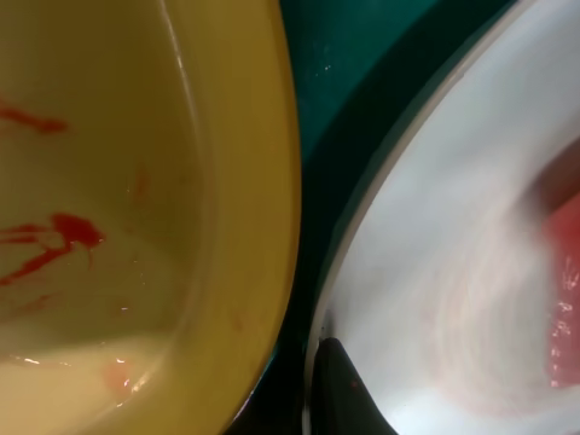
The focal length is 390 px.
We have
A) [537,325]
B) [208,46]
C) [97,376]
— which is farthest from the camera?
[537,325]

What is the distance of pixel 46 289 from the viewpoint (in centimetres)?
7.7

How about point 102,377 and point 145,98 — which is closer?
point 145,98

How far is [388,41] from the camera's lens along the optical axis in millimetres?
68

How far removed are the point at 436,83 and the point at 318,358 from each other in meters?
0.06

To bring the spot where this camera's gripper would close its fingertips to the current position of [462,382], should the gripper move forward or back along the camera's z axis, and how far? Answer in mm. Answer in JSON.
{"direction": "forward", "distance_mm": 20}

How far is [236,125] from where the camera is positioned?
0.07 metres

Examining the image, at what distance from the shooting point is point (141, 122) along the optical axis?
0.07 m

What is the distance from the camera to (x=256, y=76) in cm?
6.6

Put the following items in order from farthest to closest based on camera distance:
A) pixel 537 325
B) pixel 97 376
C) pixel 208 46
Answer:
pixel 537 325, pixel 97 376, pixel 208 46

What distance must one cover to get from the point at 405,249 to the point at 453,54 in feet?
0.14

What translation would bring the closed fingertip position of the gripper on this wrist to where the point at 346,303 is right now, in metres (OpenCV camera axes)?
(0.009, -0.014, -0.005)

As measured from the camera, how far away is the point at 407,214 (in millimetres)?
84

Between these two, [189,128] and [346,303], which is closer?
[189,128]

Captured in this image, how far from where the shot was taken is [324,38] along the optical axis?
67 mm

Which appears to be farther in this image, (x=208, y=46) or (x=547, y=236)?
(x=547, y=236)

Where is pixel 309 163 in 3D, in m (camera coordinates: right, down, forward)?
(0.004, -0.010, 0.075)

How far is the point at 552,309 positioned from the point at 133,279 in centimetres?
11.1

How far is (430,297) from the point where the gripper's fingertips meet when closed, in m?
0.03

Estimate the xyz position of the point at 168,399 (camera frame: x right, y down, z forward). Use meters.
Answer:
(-0.026, 0.040, 0.087)

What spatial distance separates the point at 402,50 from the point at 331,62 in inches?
0.52

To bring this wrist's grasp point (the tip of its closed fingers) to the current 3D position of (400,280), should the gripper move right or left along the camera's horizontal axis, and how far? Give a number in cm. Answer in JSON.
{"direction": "right", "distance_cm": 2.2}

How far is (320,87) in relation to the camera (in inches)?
2.76

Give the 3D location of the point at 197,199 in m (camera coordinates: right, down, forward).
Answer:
(-0.017, -0.003, 0.074)

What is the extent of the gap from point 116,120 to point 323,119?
0.116 ft

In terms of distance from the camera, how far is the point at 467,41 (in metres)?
0.07
